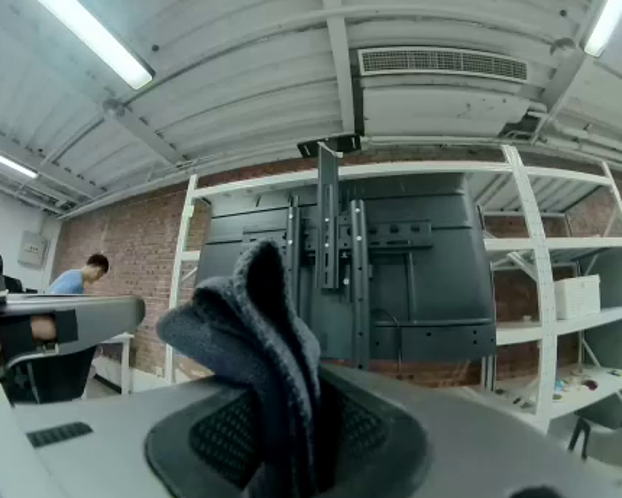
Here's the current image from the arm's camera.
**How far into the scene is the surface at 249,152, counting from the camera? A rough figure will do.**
Around 209 cm.

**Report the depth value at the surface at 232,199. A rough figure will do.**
Approximately 103 cm.

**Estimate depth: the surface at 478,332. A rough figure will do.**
Roughly 56 cm.

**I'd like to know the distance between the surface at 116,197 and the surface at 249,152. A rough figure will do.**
That's roughly 242 cm.

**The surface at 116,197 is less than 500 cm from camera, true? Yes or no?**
yes

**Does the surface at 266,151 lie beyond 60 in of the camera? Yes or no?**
yes

